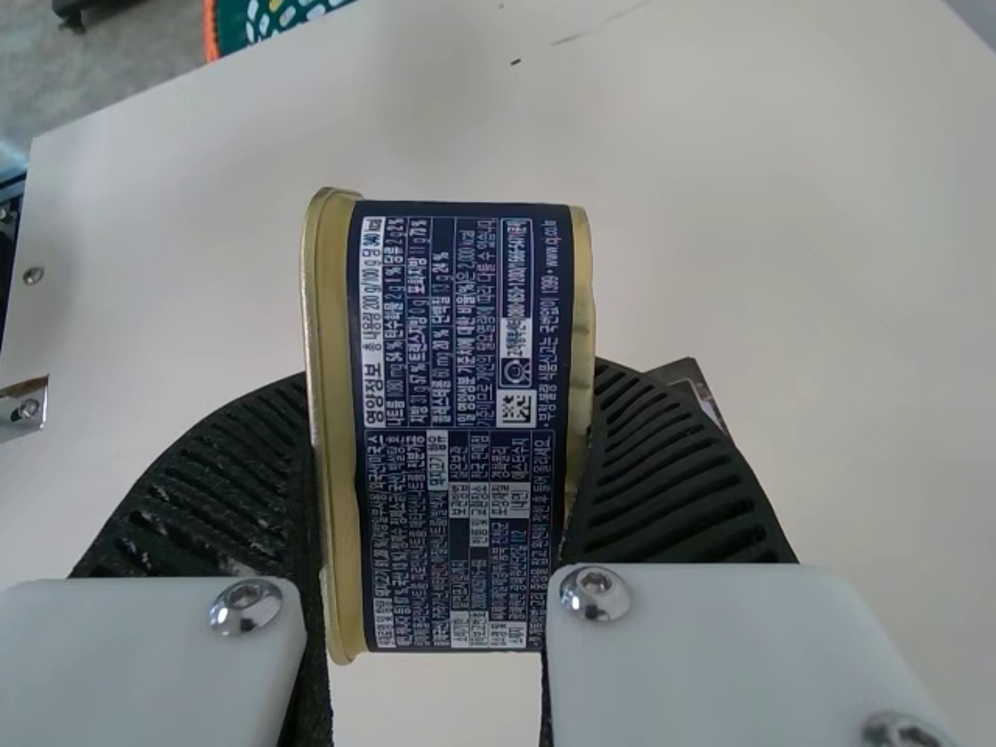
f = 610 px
Question: Teleop here, how wide is the can at (x=462, y=450) so I can set the jaws in centimeters? Tell me briefly.
Answer: It's about 4.5 centimeters across.

Question: Can you estimate how long the can at (x=462, y=450) is in centimeters? Tell me briefly.
Answer: Around 7.8 centimeters, longest side.

Question: From where this photo was taken, how far away is the can at (x=462, y=450) in centimeters? Tell me briefly.
Answer: About 10.0 centimeters.

